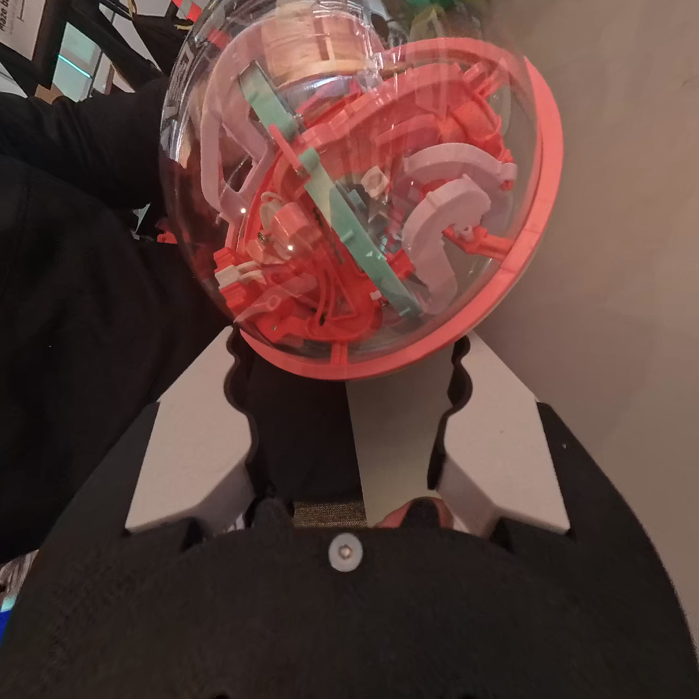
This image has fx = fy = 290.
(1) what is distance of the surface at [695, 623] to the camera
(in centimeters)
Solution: Looks like 11.7 centimeters.
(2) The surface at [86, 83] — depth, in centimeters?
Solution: About 337.2 centimeters.
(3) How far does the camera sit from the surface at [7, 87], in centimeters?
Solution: It's about 306.6 centimeters away.
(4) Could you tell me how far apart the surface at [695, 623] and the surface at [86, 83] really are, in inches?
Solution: My estimate is 218.0 inches.
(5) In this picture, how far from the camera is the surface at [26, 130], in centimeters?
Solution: Looks like 29.2 centimeters.
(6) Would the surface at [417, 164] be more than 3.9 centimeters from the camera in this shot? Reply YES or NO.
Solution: YES
